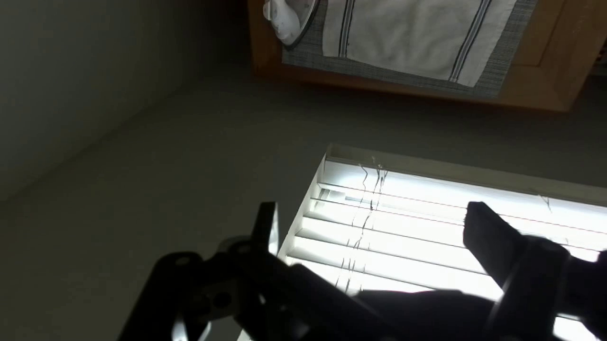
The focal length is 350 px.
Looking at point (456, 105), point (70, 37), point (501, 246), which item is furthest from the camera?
point (456, 105)

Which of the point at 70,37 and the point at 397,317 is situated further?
the point at 70,37

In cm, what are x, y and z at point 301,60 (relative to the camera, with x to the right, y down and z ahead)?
(-0.8, -24.0, 74.6)

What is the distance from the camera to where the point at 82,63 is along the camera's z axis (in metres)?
0.616

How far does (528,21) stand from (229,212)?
600mm

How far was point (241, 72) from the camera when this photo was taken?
957 millimetres

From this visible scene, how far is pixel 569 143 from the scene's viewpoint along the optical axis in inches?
27.97

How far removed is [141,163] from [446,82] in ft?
1.988

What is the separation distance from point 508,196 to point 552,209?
0.075 m

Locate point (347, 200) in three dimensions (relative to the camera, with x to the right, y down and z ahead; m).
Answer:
(0.074, 0.050, 0.612)

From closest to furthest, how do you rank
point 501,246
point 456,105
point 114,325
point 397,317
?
point 397,317 → point 501,246 → point 114,325 → point 456,105

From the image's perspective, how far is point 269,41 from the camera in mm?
739

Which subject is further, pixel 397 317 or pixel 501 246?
pixel 501 246

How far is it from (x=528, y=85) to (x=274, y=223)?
708 millimetres

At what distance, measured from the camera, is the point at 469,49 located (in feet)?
2.106

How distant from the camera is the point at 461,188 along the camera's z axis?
26.23 inches

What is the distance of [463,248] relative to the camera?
1.712ft

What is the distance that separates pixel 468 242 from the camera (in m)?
0.156

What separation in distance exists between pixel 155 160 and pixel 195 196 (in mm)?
137

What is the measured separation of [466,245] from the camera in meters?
0.157

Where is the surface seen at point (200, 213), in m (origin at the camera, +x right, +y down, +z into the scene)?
(-0.157, 0.062, 0.523)

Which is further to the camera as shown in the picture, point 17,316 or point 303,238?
point 303,238

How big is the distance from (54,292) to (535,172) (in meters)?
0.765
